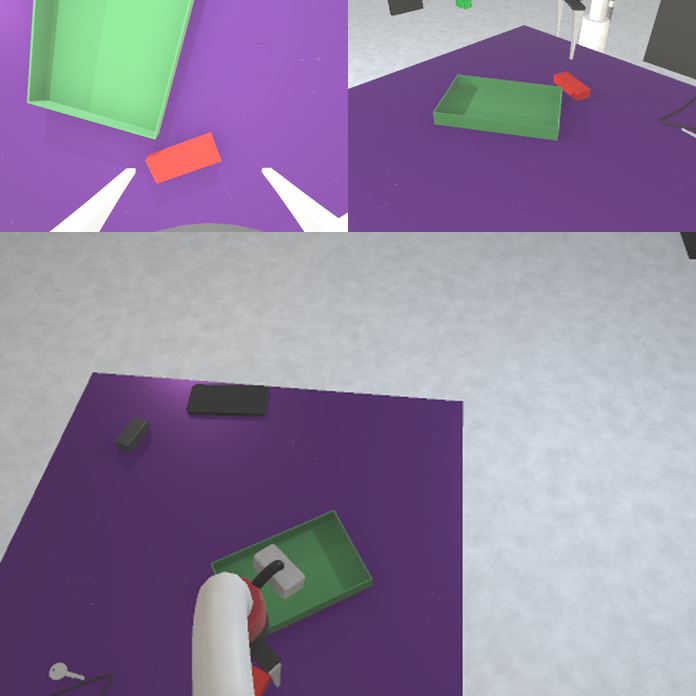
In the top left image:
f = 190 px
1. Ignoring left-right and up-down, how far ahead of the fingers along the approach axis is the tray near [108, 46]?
3.5 inches.
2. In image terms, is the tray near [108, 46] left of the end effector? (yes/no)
Yes.
